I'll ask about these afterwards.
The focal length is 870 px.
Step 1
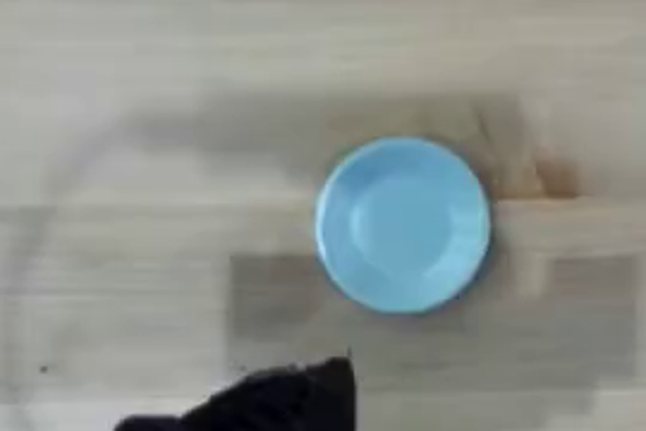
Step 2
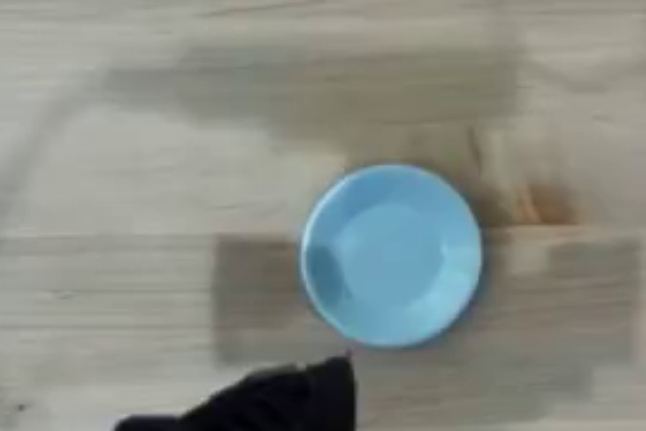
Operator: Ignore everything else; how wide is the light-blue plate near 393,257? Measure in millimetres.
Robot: 82 millimetres, roughly.
